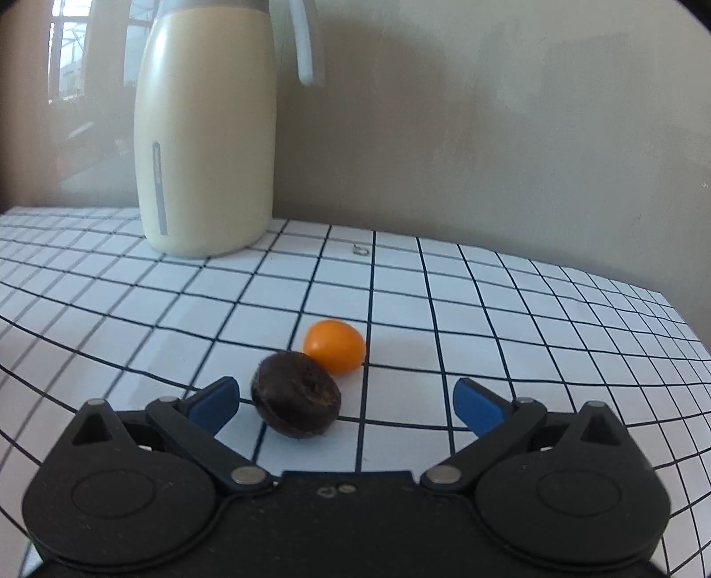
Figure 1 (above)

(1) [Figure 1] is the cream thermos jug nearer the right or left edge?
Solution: Left
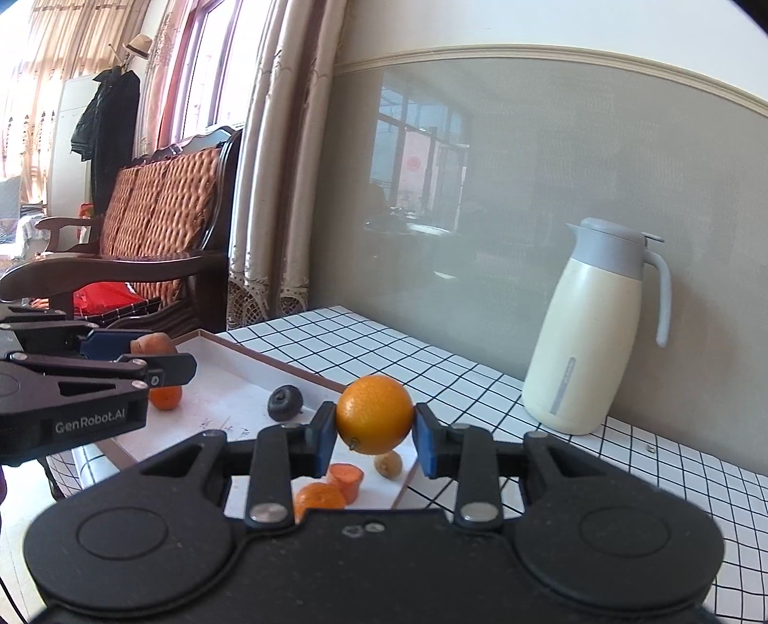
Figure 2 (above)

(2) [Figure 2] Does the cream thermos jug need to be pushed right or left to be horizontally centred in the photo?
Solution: Left
